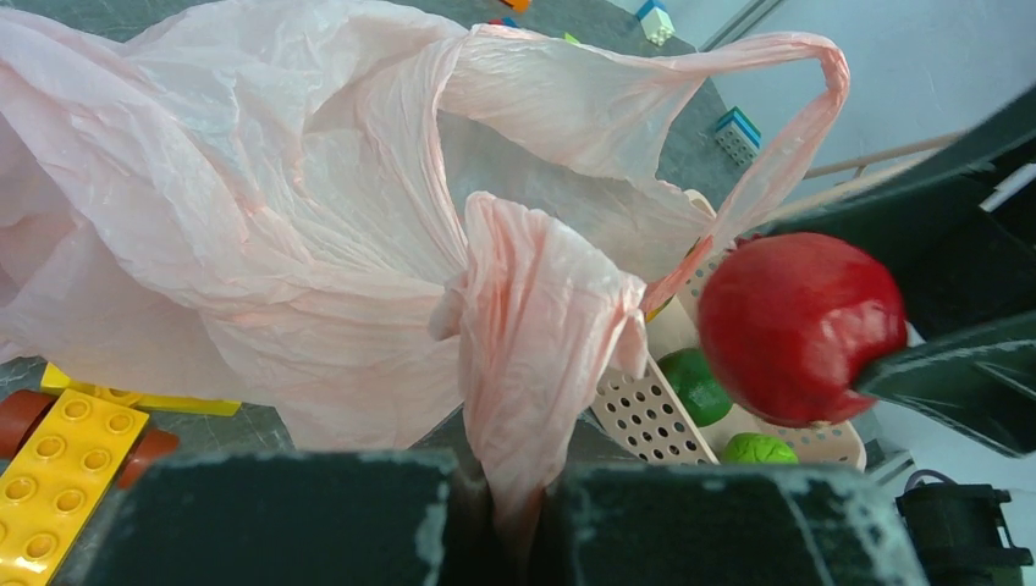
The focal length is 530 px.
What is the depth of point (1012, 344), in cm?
16.1
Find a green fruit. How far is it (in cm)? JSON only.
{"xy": [684, 369], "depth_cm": 42.6}
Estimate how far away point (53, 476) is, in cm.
20.0
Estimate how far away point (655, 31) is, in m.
0.813
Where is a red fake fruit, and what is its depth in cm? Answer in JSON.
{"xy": [800, 304], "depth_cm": 17.7}
